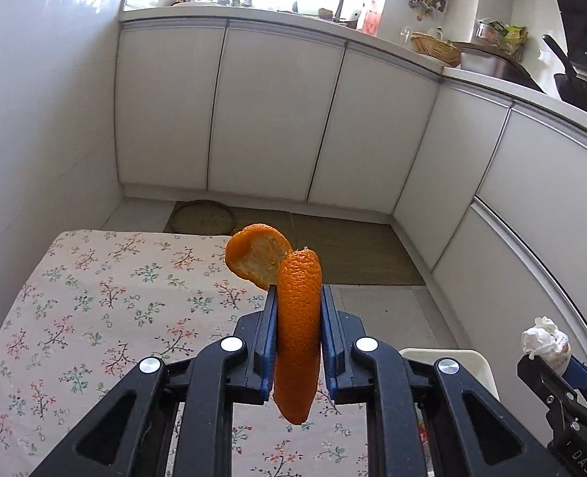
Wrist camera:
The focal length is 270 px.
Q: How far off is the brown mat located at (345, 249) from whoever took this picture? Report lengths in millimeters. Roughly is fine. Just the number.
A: 1020
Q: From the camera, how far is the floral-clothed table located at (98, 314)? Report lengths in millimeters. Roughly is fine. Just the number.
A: 314
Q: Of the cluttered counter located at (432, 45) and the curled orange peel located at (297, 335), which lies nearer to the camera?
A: curled orange peel
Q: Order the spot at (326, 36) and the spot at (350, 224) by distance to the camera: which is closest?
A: spot at (326, 36)
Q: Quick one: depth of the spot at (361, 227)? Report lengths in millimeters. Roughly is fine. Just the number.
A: 1167
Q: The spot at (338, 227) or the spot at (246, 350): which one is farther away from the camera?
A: spot at (338, 227)
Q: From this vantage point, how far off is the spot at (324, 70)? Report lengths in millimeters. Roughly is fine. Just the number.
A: 765
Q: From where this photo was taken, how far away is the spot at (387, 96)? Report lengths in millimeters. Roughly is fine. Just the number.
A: 834
